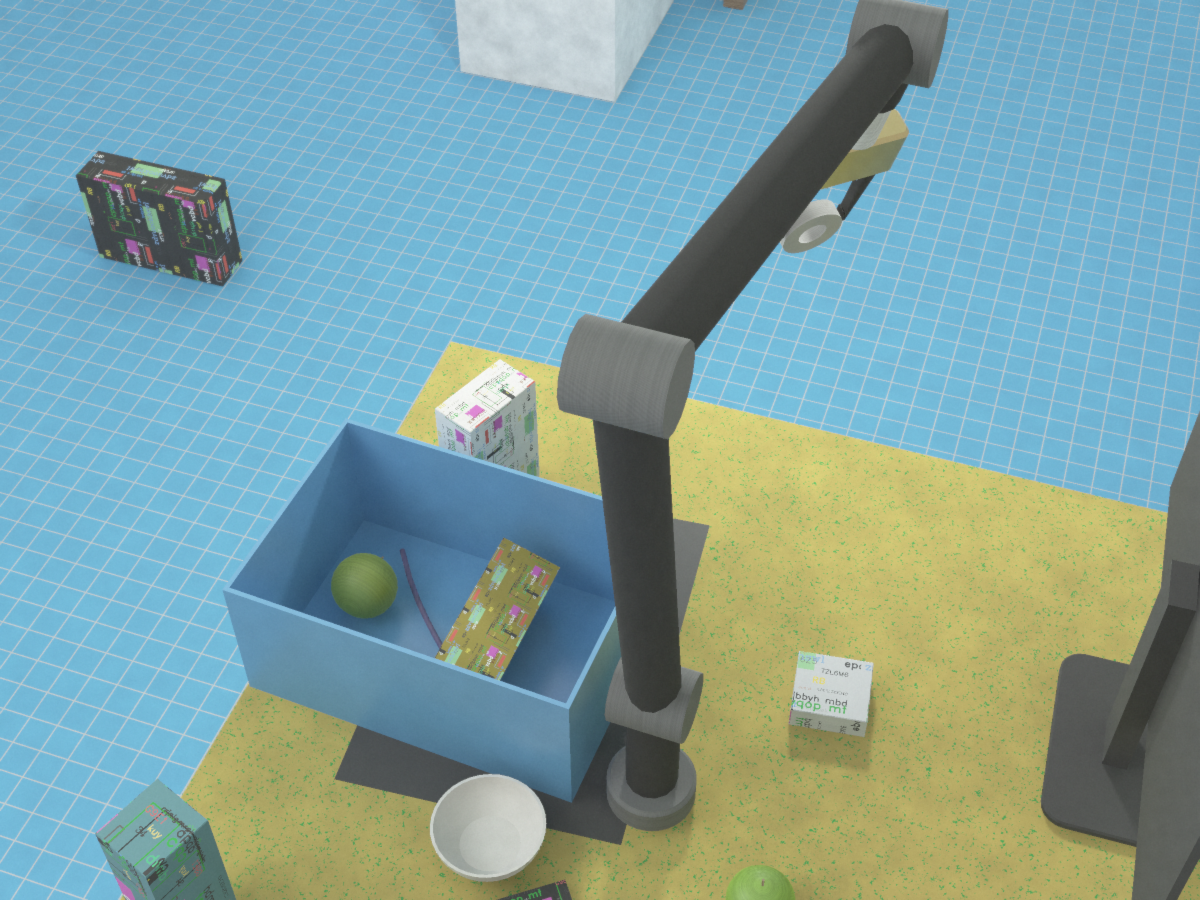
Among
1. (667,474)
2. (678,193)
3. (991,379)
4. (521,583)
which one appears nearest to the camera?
(667,474)

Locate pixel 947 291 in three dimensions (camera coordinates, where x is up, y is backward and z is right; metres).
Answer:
(0.333, -3.387, 0.730)

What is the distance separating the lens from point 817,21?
4.089 metres

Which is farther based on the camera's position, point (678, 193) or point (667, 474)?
point (678, 193)

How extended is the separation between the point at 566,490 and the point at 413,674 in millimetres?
263

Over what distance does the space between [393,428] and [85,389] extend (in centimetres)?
63.0

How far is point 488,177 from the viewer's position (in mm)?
3657

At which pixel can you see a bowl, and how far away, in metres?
[488, 827], 1.629 metres

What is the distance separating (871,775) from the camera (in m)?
1.673

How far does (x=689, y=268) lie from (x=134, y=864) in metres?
0.710

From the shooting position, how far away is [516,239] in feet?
11.510

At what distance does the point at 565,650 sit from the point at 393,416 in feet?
4.730

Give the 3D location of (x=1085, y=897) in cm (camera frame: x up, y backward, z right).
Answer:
(-43.8, -157.9, 47.5)

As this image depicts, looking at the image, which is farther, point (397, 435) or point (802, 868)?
point (397, 435)

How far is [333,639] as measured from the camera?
1.610m

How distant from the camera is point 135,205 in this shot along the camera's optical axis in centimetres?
331.1

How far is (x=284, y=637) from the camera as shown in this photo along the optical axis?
164.6 cm

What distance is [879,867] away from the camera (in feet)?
5.256
